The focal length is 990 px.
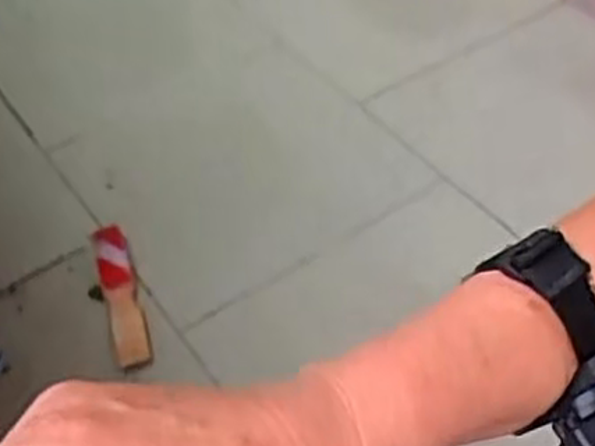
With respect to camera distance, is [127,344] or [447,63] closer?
[127,344]

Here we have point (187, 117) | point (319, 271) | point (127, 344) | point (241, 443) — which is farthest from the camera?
point (187, 117)

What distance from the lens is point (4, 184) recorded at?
138.5cm

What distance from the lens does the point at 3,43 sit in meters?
1.599

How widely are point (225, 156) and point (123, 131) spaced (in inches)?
6.17

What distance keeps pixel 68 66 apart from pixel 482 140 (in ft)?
2.068

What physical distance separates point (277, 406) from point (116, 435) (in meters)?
0.049

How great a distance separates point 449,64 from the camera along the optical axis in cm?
152.0

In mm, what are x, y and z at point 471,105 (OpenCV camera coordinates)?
(256, -173, 1442)

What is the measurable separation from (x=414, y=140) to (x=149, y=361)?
507 millimetres

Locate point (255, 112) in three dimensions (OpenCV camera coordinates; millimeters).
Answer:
(-59, -157, 1408)

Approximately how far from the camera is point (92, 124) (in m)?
1.438

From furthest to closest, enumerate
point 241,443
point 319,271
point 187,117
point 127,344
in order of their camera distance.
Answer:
point 187,117
point 319,271
point 127,344
point 241,443

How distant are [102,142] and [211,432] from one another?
1161 mm

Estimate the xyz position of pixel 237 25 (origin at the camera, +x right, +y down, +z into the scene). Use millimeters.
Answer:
(-94, -312, 1567)

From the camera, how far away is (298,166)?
4.470 ft

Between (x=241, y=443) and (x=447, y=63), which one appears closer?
(x=241, y=443)

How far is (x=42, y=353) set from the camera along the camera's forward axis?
3.676ft

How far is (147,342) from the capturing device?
3.717ft

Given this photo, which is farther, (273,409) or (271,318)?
(271,318)

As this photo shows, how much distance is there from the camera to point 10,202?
4.437 ft

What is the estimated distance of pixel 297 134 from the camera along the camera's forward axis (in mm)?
1366

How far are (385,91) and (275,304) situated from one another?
0.373 m
